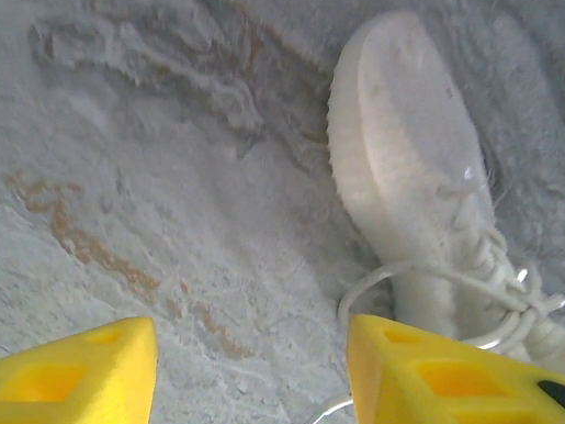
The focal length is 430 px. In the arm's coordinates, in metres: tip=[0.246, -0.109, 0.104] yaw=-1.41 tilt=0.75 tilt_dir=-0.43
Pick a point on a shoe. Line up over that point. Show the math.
Shoe: pixel (409, 174)
Going straight down, the gripper lands at: (147, 294)
Offset right in the image ≈ 0.109 m
Offset up in the image ≈ 0.051 m
Image right, in the arm's axes = (cos(yaw), sin(yaw)) = (cos(-1.41), sin(-1.41)) = (0.160, -0.987)
Image up, in the arm's axes = (-sin(yaw), cos(yaw)) = (0.987, 0.160)
Move = offset right × image right + offset up × image up = 0.109 × (0.160, -0.987) + 0.051 × (0.987, 0.160) = (0.068, -0.099) m
Target = tip + move = (0.246, -0.109) + (0.068, -0.099) = (0.314, -0.208) m
Distance to move = √(0.068² + (-0.099)²) = 0.120 m
Already lined up (within 0.02 m)? 0.120 ≥ 0.02, so no
